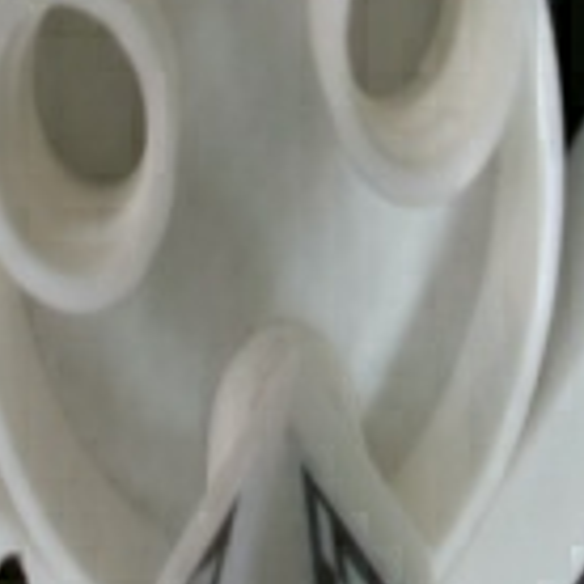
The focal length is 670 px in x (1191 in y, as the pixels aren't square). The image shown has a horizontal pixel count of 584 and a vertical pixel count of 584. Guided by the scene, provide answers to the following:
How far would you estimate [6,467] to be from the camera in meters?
0.115

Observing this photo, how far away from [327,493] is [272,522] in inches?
0.58

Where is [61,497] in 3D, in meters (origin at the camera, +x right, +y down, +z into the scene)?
(-0.043, 0.022, 0.125)

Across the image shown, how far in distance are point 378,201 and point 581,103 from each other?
45 mm

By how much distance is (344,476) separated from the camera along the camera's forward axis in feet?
0.352

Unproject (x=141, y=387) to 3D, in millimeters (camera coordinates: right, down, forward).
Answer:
(-31, 11, 139)

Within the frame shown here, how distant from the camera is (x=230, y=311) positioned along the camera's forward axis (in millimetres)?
138

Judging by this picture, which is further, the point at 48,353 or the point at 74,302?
the point at 48,353

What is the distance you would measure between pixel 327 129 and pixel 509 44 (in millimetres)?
35

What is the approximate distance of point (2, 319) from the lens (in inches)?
4.64

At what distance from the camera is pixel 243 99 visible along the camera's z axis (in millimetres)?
129

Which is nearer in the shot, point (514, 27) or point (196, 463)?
point (514, 27)

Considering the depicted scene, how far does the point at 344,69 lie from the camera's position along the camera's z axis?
0.115 meters

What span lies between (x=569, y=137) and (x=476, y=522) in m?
0.052

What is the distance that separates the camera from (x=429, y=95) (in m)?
0.127

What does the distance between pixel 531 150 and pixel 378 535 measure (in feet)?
0.151

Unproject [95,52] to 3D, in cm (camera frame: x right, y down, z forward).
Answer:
(-3.7, -2.5, 12.4)

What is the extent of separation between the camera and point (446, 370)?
140 millimetres

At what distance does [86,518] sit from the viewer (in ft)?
0.424

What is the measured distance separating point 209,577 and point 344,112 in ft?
0.180
